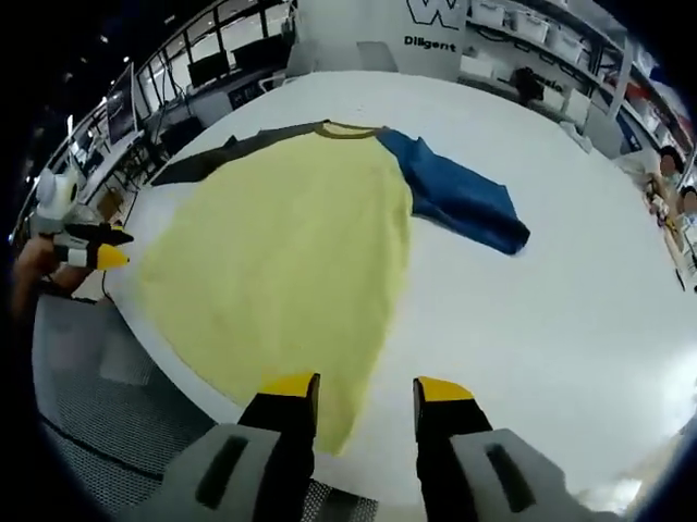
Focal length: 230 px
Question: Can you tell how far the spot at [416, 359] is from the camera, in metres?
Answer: ~0.167 metres

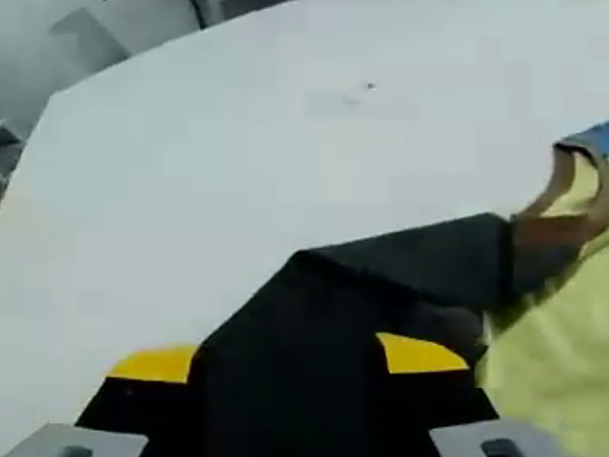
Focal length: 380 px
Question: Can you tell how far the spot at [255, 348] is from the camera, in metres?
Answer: ~0.195 metres

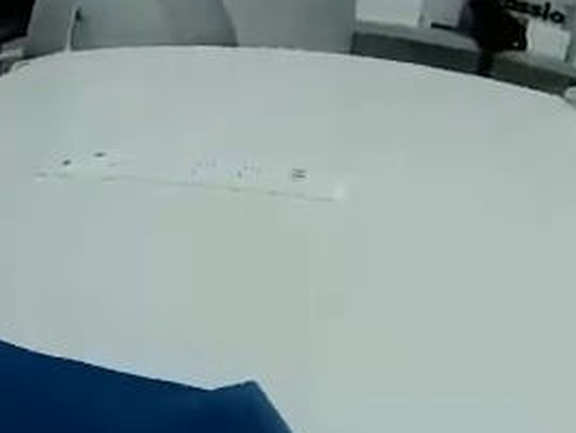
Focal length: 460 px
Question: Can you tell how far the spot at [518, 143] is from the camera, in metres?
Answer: ~0.528 metres

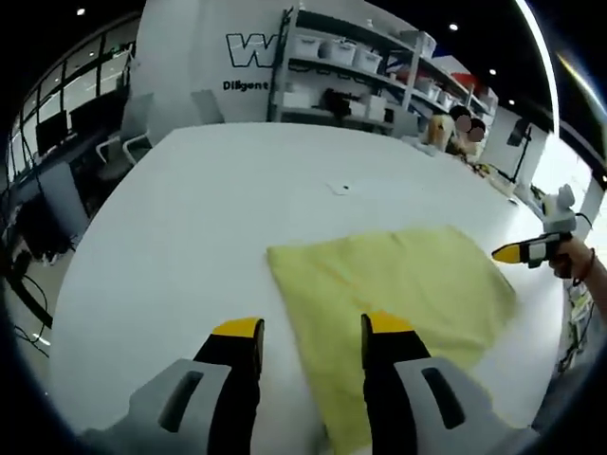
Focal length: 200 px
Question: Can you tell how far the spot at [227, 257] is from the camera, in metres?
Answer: ~0.208 metres

